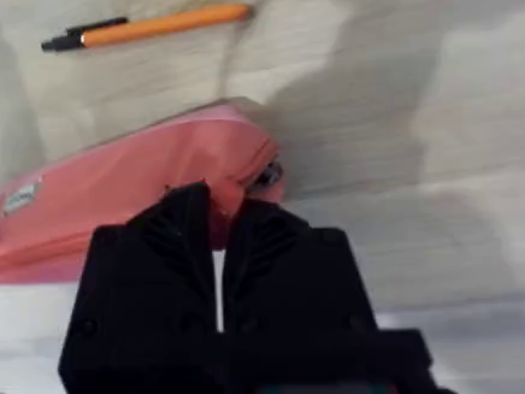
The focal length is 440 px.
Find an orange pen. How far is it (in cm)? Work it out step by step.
Pixel: (119, 33)
Opposite edges: (42, 45), (251, 10)
Size in pixels = √((251 - 42)² + (45 - 10)²) = 212 px
True size ≈ 14.7 cm
Depth = focal length × true size / size in pixels = 440 × 14.7 / 212 = 30.5 cm
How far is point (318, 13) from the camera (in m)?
0.269
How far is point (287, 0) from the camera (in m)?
0.271
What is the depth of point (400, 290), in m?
0.301
